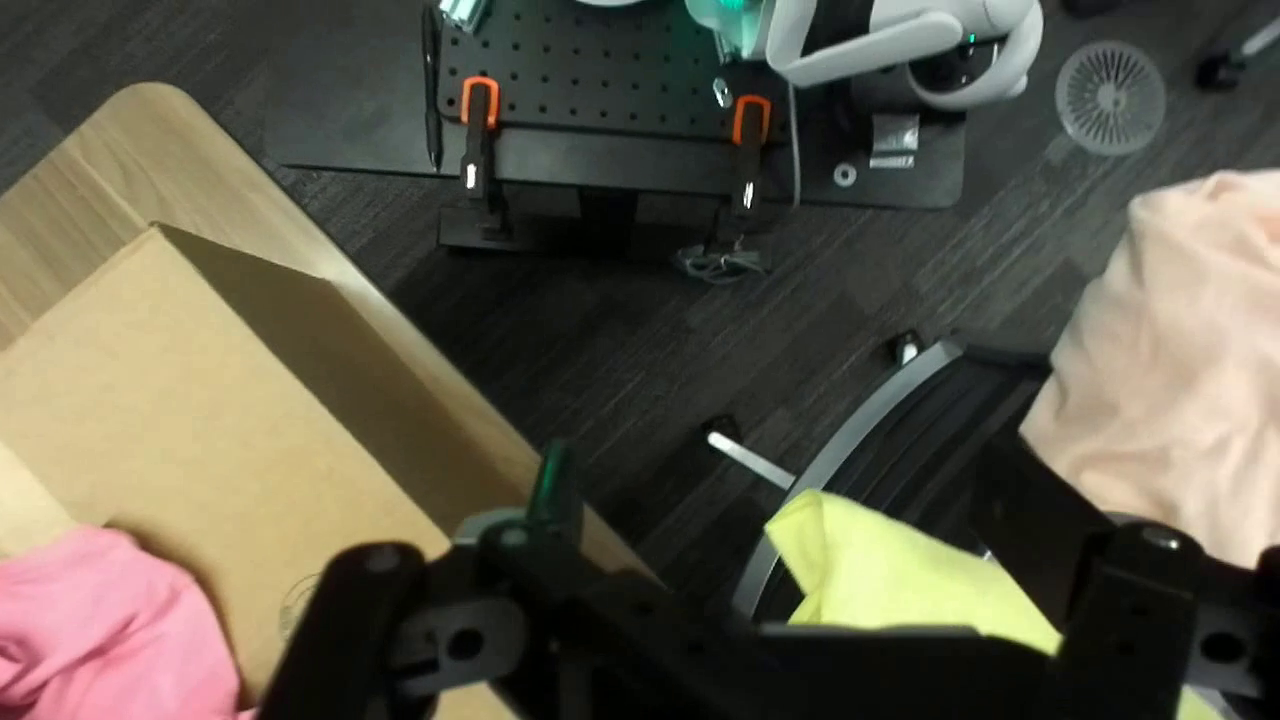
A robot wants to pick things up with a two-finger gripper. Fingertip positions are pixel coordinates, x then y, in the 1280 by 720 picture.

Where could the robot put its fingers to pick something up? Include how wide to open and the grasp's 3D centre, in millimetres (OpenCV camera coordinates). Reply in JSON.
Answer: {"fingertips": [[461, 145], [510, 138]], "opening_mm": 41, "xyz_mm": [-132, -186, 614]}

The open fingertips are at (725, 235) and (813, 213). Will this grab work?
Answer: No

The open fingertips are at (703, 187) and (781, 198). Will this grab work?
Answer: Yes

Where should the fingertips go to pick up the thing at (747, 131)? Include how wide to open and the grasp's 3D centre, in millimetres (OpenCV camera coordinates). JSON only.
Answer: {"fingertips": [[724, 155], [809, 160]], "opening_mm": 72, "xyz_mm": [105, -174, 620]}

